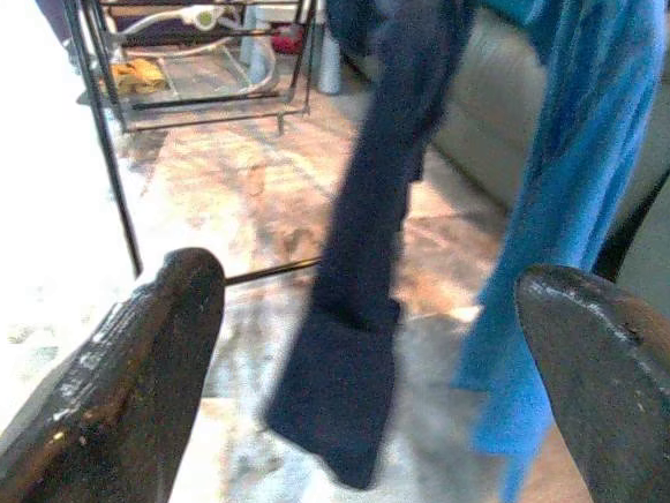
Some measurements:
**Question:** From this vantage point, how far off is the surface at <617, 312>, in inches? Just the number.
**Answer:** 2.8

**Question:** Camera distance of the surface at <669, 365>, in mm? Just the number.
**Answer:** 61

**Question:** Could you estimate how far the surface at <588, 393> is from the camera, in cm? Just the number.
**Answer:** 7.5

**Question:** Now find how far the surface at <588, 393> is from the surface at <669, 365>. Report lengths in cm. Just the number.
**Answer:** 1.7

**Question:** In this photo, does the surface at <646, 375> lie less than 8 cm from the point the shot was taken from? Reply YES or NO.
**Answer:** YES

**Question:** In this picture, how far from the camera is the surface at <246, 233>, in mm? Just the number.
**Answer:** 1027

